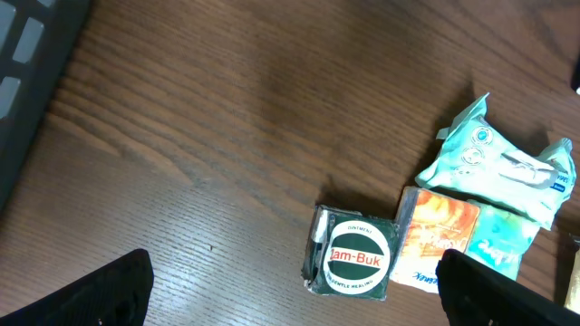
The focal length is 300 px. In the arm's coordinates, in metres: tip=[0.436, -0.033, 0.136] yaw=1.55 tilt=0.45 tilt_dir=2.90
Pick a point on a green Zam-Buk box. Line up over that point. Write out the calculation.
Green Zam-Buk box: pixel (353, 241)
Going straight down, the gripper lands at: (271, 201)
Error right in the image: about 0.059 m
Error up in the image: about -0.025 m
Image right, in the arm's axes = (cos(yaw), sin(yaw)) = (cos(1.55), sin(1.55)) = (0.021, 1.000)
Image up, in the arm's axes = (-sin(yaw), cos(yaw)) = (-1.000, 0.021)
Move = error right * image right + error up * image up = 0.059 * (0.021, 1.000) + (-0.025) * (-1.000, 0.021) = (0.026, 0.058) m
Goal = tip + move = (0.436, -0.033) + (0.026, 0.058) = (0.462, 0.025) m
Length of the move = sqrt(0.026^2 + 0.058^2) = 0.064 m
Lined up before the move (within 0.02 m)? 0.064 >= 0.02, so no
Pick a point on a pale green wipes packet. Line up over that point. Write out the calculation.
Pale green wipes packet: pixel (482, 167)
Going straight down, the gripper lands at: (271, 201)
Error right in the image: about 0.150 m
Error up in the image: about 0.030 m
Image right, in the arm's axes = (cos(yaw), sin(yaw)) = (cos(1.55), sin(1.55)) = (0.021, 1.000)
Image up, in the arm's axes = (-sin(yaw), cos(yaw)) = (-1.000, 0.021)
Move = error right * image right + error up * image up = 0.150 * (0.021, 1.000) + 0.030 * (-1.000, 0.021) = (-0.027, 0.151) m
Goal = tip + move = (0.436, -0.033) + (-0.027, 0.151) = (0.409, 0.118) m
Length of the move = sqrt((-0.027)^2 + 0.151^2) = 0.153 m
Lined up before the move (within 0.02 m)? 0.153 >= 0.02, so no
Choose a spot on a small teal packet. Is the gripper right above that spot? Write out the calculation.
Small teal packet: pixel (504, 231)
Going straight down, the gripper lands at: (271, 201)
Error right in the image: about 0.173 m
Error up in the image: about -0.017 m
Image right, in the arm's axes = (cos(yaw), sin(yaw)) = (cos(1.55), sin(1.55)) = (0.021, 1.000)
Image up, in the arm's axes = (-sin(yaw), cos(yaw)) = (-1.000, 0.021)
Move = error right * image right + error up * image up = 0.173 * (0.021, 1.000) + (-0.017) * (-1.000, 0.021) = (0.021, 0.173) m
Goal = tip + move = (0.436, -0.033) + (0.021, 0.173) = (0.457, 0.140) m
Length of the move = sqrt(0.021^2 + 0.173^2) = 0.174 m
Lined up (within 0.02 m)? 0.174 >= 0.02, so no
